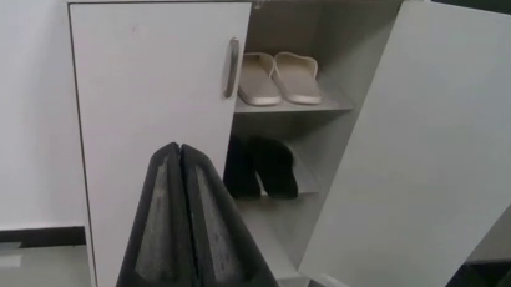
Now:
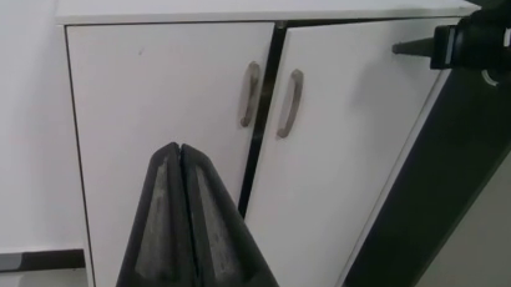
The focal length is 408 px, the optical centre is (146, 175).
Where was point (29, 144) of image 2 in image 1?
[32, 123]
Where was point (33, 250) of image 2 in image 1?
[35, 227]
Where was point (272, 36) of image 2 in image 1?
[249, 15]
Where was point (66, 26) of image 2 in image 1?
[69, 4]
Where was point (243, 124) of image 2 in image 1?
[226, 95]
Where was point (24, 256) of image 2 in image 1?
[26, 233]
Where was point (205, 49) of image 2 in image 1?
[191, 26]
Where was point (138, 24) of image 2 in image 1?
[133, 3]
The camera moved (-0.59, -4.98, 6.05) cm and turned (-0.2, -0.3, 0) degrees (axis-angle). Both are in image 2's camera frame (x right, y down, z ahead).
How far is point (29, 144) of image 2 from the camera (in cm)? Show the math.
In image 1: (32, 123)
Lens distortion: small
Corrected for the turn = (32, 123) rotated by (0.2, 0.3, 0) degrees = (34, 122)
Shift in y = 122 - 144 = -22 px
Pixels from centre = 122 - 175 = -53 px
Depth = (focal length * move down - pixels from centre * move ahead) / shift = (408 * (-4.98) - (-53) * 6.05) / (-22) = (-2031.84 - (-320.65)) / (-22) = -1711.19 / (-22) = 77.8 cm
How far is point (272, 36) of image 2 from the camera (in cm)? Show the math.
In image 1: (249, 15)
Lens distortion: small
Corrected for the turn = (249, 15) rotated by (0.2, 0.3, 0) degrees = (251, 13)
Shift in y = 13 - 36 = -23 px
Pixels from centre = 13 - 175 = -162 px
Depth = (focal length * move down - pixels from centre * move ahead) / shift = (408 * (-4.98) - (-162) * 6.05) / (-23) = (-2031.84 - (-980.1)) / (-23) = -1051.74 / (-23) = 45.7 cm
